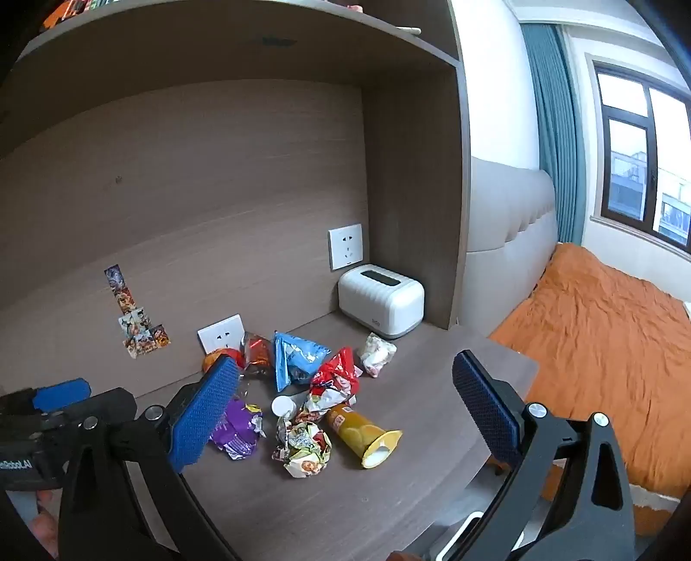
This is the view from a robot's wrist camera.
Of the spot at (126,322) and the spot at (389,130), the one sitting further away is the spot at (389,130).
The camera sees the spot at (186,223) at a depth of 0.346 m.
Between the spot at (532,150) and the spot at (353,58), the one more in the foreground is the spot at (353,58).
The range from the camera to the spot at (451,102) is 0.329 m.
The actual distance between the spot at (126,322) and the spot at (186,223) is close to 0.191 m.
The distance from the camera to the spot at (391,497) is 0.226 m.
